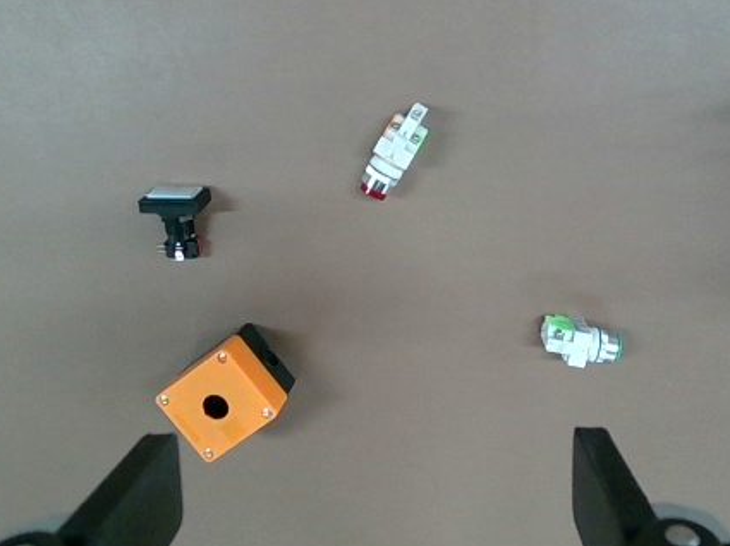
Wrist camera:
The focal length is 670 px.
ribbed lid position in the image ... can't see any ribbed lid
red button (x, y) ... <397, 150>
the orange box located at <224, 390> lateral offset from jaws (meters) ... 0.15 left
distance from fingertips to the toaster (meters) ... toaster not found
